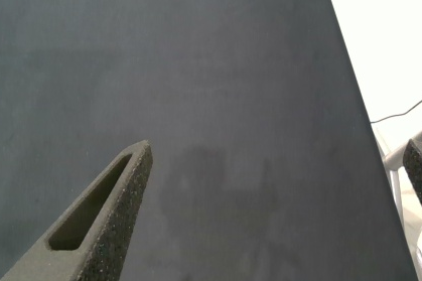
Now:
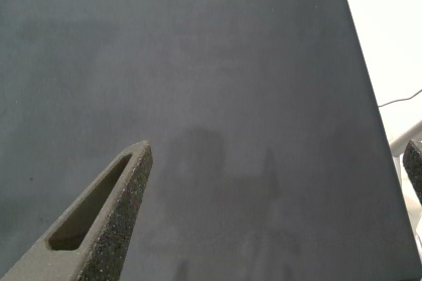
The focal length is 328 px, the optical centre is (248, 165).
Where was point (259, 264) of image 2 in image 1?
[258, 279]
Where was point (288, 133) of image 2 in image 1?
[284, 151]
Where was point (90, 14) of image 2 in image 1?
[93, 42]
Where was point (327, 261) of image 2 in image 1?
[326, 275]
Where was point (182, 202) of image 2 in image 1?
[183, 220]
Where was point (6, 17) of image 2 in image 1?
[15, 47]
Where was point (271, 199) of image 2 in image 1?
[269, 216]
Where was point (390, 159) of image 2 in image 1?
[384, 174]
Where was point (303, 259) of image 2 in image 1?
[302, 274]
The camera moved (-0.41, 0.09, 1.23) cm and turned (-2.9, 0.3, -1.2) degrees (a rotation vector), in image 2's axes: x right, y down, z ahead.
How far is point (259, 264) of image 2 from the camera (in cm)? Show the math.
Match in image 1: (258, 279)
Lens distortion: small
With the camera's turn undone = (258, 279) rotated by (2.9, -0.3, 1.2) degrees = (254, 261)
Shift in x = 254 - 259 = -5 px, too small to triangulate
Depth ≈ 32.9 cm
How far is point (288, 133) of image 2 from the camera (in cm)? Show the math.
Match in image 1: (284, 151)
Lens distortion: small
With the camera's turn undone = (284, 151) rotated by (2.9, -0.3, 1.2) degrees = (283, 135)
Shift in x = 283 - 288 = -5 px, too small to triangulate
Depth ≈ 38.3 cm
